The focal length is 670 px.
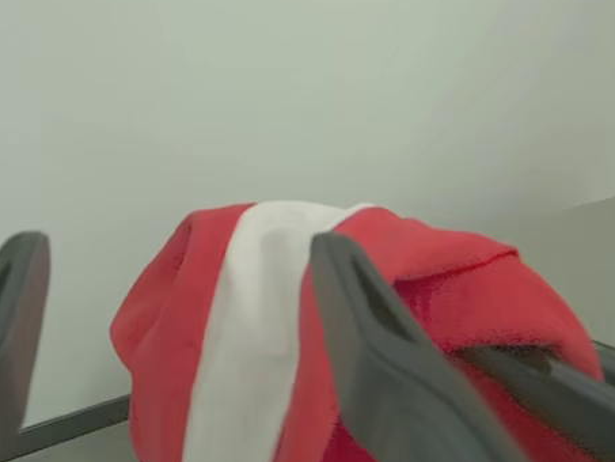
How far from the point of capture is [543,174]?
143.3 centimetres

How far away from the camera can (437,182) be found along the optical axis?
1.21 metres

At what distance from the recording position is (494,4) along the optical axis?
3.638 feet

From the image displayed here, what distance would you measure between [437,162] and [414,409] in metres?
1.14

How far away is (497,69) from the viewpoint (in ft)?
3.87

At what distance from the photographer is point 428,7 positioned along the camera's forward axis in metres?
1.01

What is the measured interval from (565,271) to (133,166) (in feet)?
1.71

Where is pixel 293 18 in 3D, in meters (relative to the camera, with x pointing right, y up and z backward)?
(-0.018, 0.279, -0.863)

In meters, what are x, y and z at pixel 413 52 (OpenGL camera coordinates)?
(0.159, 0.273, -1.034)

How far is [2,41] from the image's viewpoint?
0.63m

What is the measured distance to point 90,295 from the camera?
32.75 inches

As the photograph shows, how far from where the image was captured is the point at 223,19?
79.3 centimetres

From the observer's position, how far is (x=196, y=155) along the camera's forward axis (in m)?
0.85

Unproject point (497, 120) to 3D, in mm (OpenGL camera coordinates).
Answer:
(335, 199, -1243)
